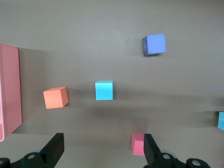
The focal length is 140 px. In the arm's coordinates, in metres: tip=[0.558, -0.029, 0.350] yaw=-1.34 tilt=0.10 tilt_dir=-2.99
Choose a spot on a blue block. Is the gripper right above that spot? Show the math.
Blue block: pixel (104, 90)
Going straight down, the gripper lands at: (110, 87)
Error right in the image ≈ -0.021 m
Error up in the image ≈ -0.010 m
Image right, in the arm's axes = (cos(yaw), sin(yaw)) = (cos(-1.34), sin(-1.34)) = (0.229, -0.973)
Image up, in the arm's axes = (-sin(yaw), cos(yaw)) = (0.973, 0.229)
Move = error right · image right + error up · image up = -0.021 · (0.229, -0.973) + (-0.010) · (0.973, 0.229) = (-0.015, 0.018) m
Target = tip + move = (0.558, -0.029) + (-0.015, 0.018) = (0.543, -0.011) m
Length of the move = √((-0.015)² + 0.018²) = 0.023 m
Lined up (within 0.02 m)? 0.023 ≥ 0.02, so no
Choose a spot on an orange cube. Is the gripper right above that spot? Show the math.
Orange cube: pixel (55, 98)
Going straight down, the gripper lands at: (110, 87)
Error right in the image ≈ -0.190 m
Error up in the image ≈ -0.034 m
Image right, in the arm's axes = (cos(yaw), sin(yaw)) = (cos(-1.34), sin(-1.34)) = (0.229, -0.973)
Image up, in the arm's axes = (-sin(yaw), cos(yaw)) = (0.973, 0.229)
Move = error right · image right + error up · image up = -0.190 · (0.229, -0.973) + (-0.034) · (0.973, 0.229) = (-0.077, 0.177) m
Target = tip + move = (0.558, -0.029) + (-0.077, 0.177) = (0.481, 0.148) m
Length of the move = √((-0.077)² + 0.177²) = 0.193 m
Lined up (within 0.02 m)? 0.193 ≥ 0.02, so no
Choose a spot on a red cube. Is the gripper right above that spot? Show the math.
Red cube: pixel (138, 143)
Going straight down, the gripper lands at: (110, 87)
Error right in the image ≈ 0.098 m
Error up in the image ≈ -0.210 m
Image right, in the arm's axes = (cos(yaw), sin(yaw)) = (cos(-1.34), sin(-1.34)) = (0.229, -0.973)
Image up, in the arm's axes = (-sin(yaw), cos(yaw)) = (0.973, 0.229)
Move = error right · image right + error up · image up = 0.098 · (0.229, -0.973) + (-0.210) · (0.973, 0.229) = (-0.182, -0.143) m
Target = tip + move = (0.558, -0.029) + (-0.182, -0.143) = (0.376, -0.172) m
Length of the move = √((-0.182)² + (-0.143)²) = 0.231 m
Lined up (within 0.02 m)? 0.231 ≥ 0.02, so no
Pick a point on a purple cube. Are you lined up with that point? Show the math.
Purple cube: pixel (154, 44)
Going straight down, the gripper lands at: (110, 87)
Error right in the image ≈ 0.144 m
Error up in the image ≈ 0.138 m
Image right, in the arm's axes = (cos(yaw), sin(yaw)) = (cos(-1.34), sin(-1.34)) = (0.229, -0.973)
Image up, in the arm's axes = (-sin(yaw), cos(yaw)) = (0.973, 0.229)
Move = error right · image right + error up · image up = 0.144 · (0.229, -0.973) + 0.138 · (0.973, 0.229) = (0.167, -0.109) m
Target = tip + move = (0.558, -0.029) + (0.167, -0.109) = (0.725, -0.138) m
Length of the move = √(0.167² + (-0.109)²) = 0.199 m
Lined up (within 0.02 m)? 0.199 ≥ 0.02, so no
